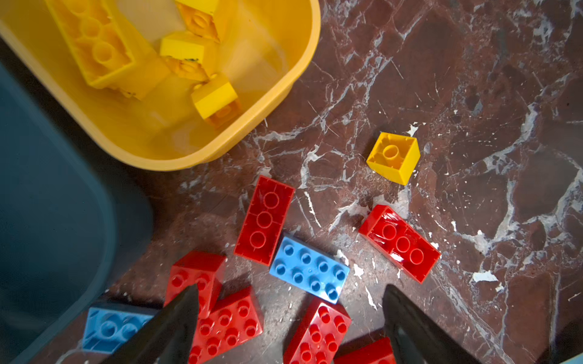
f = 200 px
What does the blue brick @ (306, 268) measure lengthwise?
a: 6 cm
b: 3 cm
a

Estimate how far the yellow tub @ (155, 133) lies from the yellow brick @ (393, 158) in the physical scene.
a: 12 cm
b: 21 cm
c: 7 cm
d: 4 cm
b

